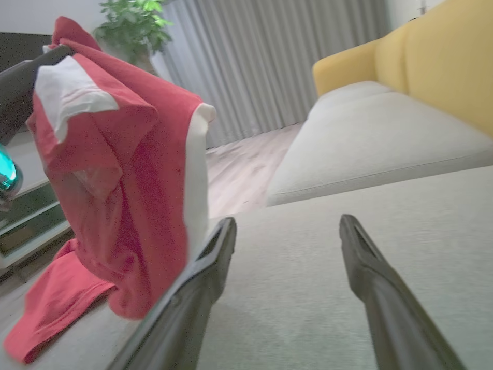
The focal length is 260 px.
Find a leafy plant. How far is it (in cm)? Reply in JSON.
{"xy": [131, 20], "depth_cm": 271.1}
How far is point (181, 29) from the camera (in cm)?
341.6
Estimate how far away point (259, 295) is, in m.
0.262
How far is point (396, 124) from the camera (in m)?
0.738
